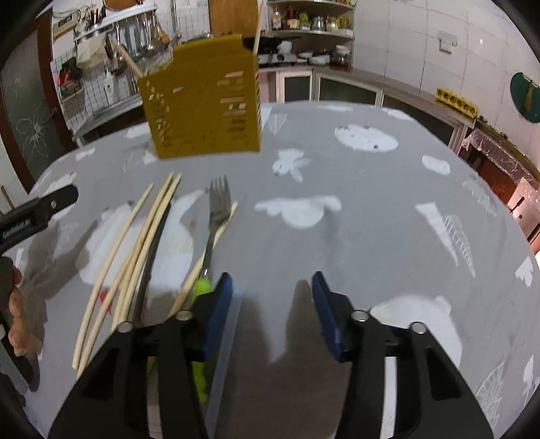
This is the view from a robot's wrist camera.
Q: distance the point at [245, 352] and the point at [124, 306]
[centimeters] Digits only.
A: 9.7
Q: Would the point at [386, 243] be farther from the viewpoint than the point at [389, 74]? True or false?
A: false
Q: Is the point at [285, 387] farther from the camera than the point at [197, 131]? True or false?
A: false
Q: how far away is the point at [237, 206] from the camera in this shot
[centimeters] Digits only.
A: 19.3
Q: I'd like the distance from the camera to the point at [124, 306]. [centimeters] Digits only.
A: 11.8
